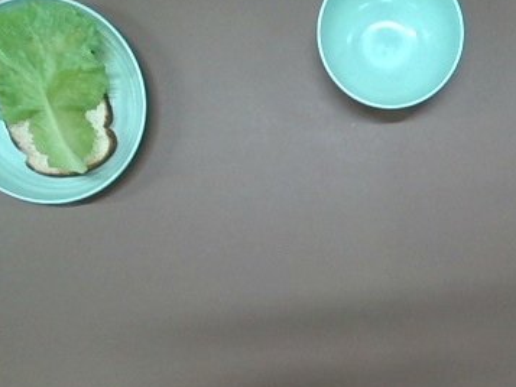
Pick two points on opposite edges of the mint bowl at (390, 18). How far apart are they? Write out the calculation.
Physical span ~ 13.8 cm
Edges: (317, 32), (463, 32)
Apparent span = 463 - 317 = 146 px
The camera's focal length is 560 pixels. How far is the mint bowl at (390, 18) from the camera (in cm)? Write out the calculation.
Depth = focal length * physical span / apparent span = 560 * 13.8 / 146 = 52.9 cm
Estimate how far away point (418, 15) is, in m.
0.546
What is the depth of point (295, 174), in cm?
57.8
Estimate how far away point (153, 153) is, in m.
0.574
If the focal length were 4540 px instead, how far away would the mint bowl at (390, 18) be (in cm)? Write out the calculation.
Depth = focal length * physical span / apparent span = 4540 * 13.8 / 146 = 429.1 cm
